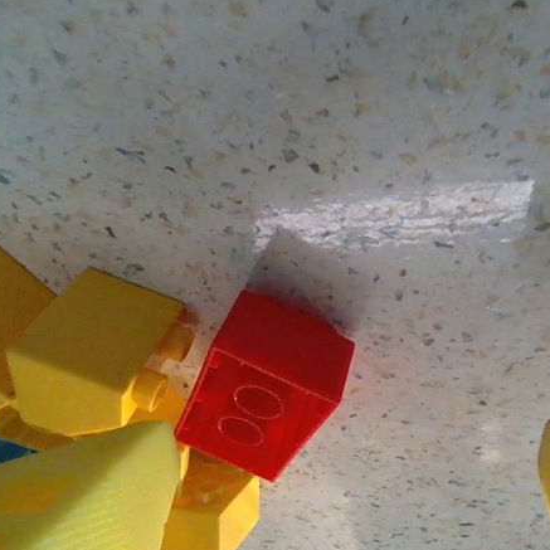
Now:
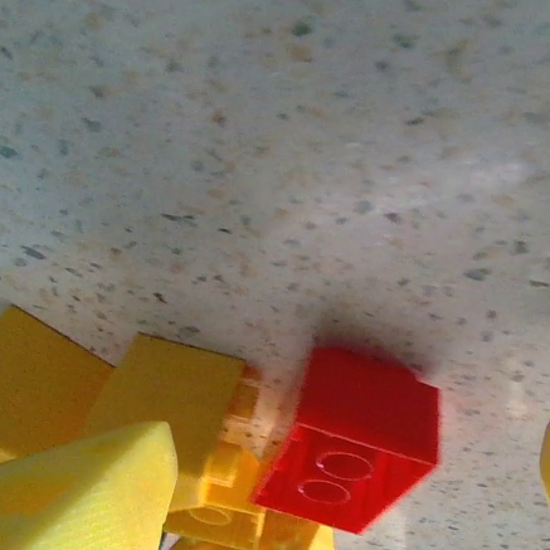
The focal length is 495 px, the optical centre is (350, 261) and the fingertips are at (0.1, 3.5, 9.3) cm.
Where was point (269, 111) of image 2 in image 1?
[212, 58]
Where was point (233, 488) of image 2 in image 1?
[154, 413]
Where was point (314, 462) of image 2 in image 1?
[231, 396]
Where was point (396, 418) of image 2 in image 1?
[307, 359]
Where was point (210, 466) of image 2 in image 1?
[133, 385]
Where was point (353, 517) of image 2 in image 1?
[267, 462]
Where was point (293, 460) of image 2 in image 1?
[212, 391]
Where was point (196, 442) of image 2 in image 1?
[123, 366]
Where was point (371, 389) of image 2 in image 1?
[289, 331]
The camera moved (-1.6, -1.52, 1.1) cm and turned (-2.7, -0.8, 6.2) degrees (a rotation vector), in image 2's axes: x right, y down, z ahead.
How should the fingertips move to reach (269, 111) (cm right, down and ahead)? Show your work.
In image 1: (212, 58)
Lens distortion: small
Corrected for the turn = (212, 58) rotated by (2.7, 0.8, -6.2) degrees = (194, 47)
Shift in x = 194 − 269 = -75 px
Pixels from centre = 194 − 350 = -156 px
Depth = (focal length × move right − pixels from centre × move ahead) / shift = (495 × (-1.6) − (-156) × 1.1) / (-75) = (-792 − (-171.6)) / (-75) = -620.4 / (-75) = 8.3 cm
Right of the camera = (x − centre x) × depth / focal length = (269 − 350) × 8.3 / 495 = -1.4 cm
Down from the camera = (y − centre y) × depth / focal length = (111 − 261) × 8.3 / 495 = -2.5 cm
Offset = (right, down, depth) − fingertips = (-1.4, -2.5, 8.3) − (0.1, 3.5, 9.3) = (-1.5, -6.0, -1.0) cm
Is that point where the fingertips would close? no
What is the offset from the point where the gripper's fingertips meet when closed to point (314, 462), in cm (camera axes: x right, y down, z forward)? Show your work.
In image 1: (231, 396)
Lens distortion: small
Corrected for the turn = (231, 396) rotated by (2.7, 0.8, -6.2) degrees = (253, 382)
Shift in y = 382 − 462 = -80 px
Pixels from centre = 382 − 261 = 121 px
Depth = (focal length × move down − pixels from centre × move ahead) / shift = (495 × (-1.52) − 121 × 1.1) / (-80) = (-752.4 − 133.1) / (-80) = -885.5 / (-80) = 11.1 cm
Right of the camera = (x − centre x) × depth / focal length = (314 − 350) × 11.1 / 495 = -0.8 cm
Down from the camera = (y − centre y) × depth / focal length = (462 − 261) × 11.1 / 495 = 4.5 cm
Offset = (right, down, depth) − fingertips = (-0.8, 4.5, 11.1) − (0.1, 3.5, 9.3) = (-0.9, 1.0, 1.8) cm
Is that point where the fingertips would close? maybe
